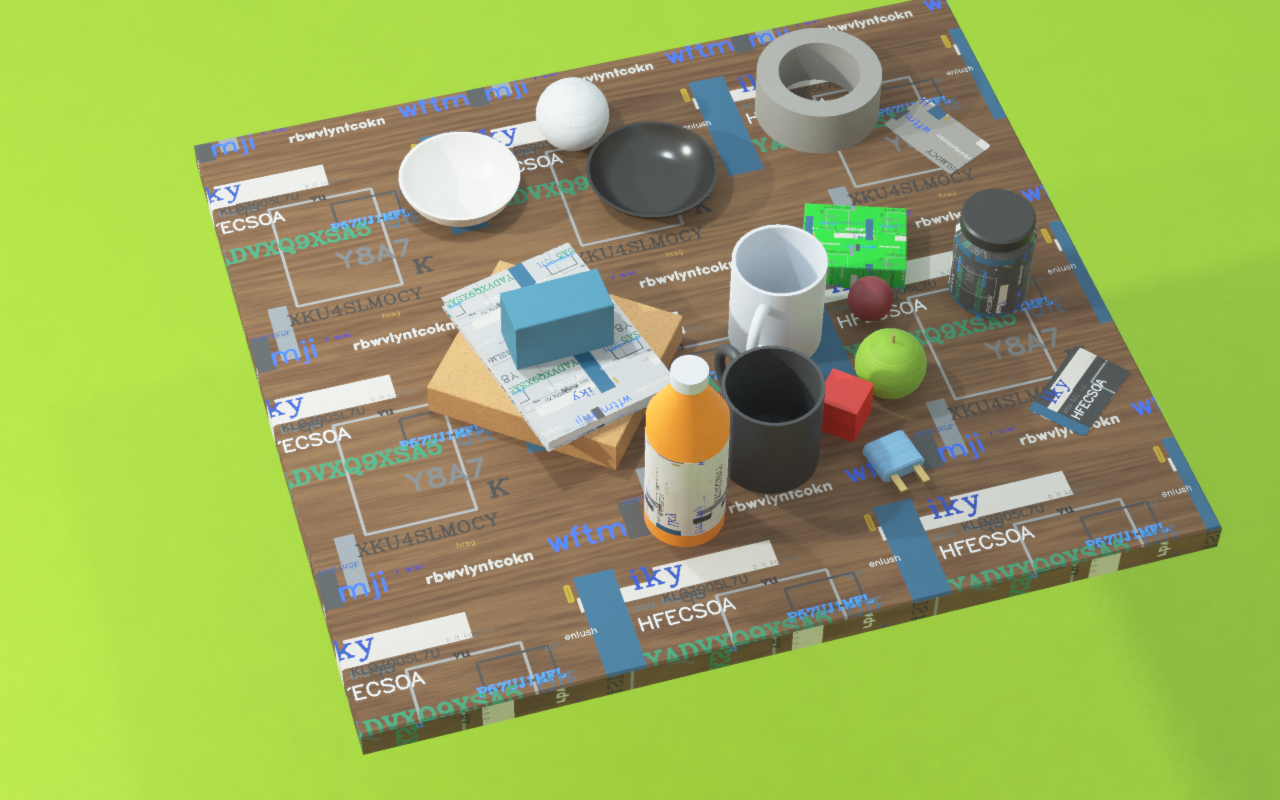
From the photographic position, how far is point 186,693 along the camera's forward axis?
10.488ft

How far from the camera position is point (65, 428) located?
342.3 centimetres

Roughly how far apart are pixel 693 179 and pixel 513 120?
18.5 cm

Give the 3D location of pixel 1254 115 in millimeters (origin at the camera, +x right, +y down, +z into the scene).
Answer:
(773, -358, 3760)

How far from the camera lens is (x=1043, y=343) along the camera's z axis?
2608 millimetres

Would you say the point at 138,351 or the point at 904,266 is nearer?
the point at 904,266

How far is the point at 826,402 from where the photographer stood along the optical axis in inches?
99.00

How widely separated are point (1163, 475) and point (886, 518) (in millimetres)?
241

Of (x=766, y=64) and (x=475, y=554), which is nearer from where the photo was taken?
(x=475, y=554)

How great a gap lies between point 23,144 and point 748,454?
60.95 inches

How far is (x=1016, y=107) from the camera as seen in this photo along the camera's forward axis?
148.20 inches

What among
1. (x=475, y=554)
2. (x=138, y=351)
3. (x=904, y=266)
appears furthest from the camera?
(x=138, y=351)

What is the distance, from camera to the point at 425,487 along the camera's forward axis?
2.501m

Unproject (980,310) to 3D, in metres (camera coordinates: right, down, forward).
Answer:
(0.298, -0.078, 2.614)

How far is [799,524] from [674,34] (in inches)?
58.22

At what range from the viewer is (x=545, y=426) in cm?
248.6

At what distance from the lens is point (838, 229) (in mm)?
2652
